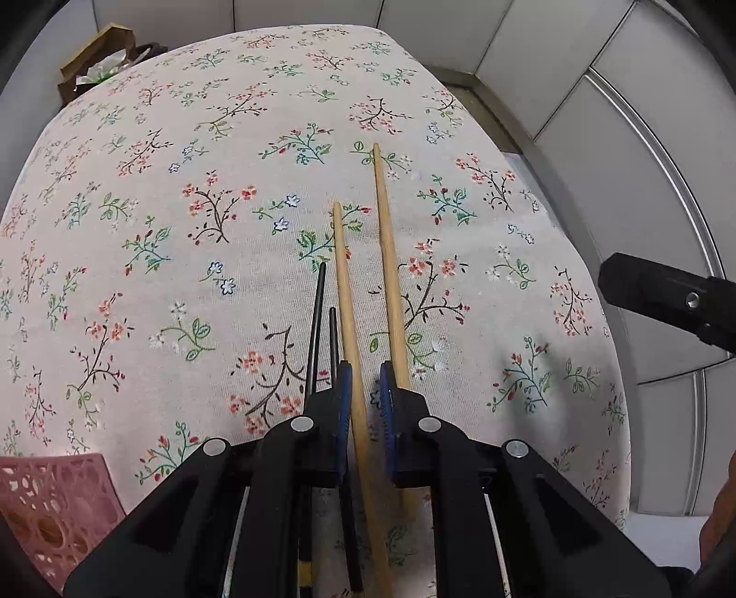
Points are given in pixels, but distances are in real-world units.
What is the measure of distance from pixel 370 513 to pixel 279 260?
140mm

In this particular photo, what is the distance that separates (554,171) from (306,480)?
0.866 m

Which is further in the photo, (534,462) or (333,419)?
(333,419)

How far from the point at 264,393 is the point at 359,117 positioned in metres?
0.210

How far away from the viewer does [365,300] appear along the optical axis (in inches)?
5.83

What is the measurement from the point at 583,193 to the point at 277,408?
79.7 cm

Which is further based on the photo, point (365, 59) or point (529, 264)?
point (365, 59)

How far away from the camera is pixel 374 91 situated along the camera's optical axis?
21.2cm

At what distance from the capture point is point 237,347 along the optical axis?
0.129 meters

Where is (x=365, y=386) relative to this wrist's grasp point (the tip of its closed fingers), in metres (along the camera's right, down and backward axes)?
(-0.001, 0.007, -0.004)

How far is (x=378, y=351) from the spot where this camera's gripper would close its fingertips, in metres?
0.015

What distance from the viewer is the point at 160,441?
10.4 cm

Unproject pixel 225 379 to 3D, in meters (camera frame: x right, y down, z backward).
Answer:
(-0.069, 0.038, -0.122)

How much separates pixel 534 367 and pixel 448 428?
0.106 m

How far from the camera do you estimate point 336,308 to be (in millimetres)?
144

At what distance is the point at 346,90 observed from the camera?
206 mm

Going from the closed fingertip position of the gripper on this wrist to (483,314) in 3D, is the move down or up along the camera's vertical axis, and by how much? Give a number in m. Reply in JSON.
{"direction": "up", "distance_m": 0.027}

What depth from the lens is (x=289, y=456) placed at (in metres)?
0.065

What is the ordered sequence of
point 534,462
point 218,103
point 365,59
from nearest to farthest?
point 534,462 → point 218,103 → point 365,59

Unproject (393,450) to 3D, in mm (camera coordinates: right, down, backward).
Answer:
(7, 43, -74)

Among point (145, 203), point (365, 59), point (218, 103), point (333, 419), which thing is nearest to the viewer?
point (333, 419)

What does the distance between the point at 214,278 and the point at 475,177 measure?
19.5 centimetres

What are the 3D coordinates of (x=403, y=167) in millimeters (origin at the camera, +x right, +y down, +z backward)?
(25, -95, -185)

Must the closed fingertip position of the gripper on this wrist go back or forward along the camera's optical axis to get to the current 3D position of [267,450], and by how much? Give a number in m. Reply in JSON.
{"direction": "back", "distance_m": 0.064}

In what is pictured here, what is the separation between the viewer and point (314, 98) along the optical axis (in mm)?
195

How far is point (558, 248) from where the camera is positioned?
0.188 metres
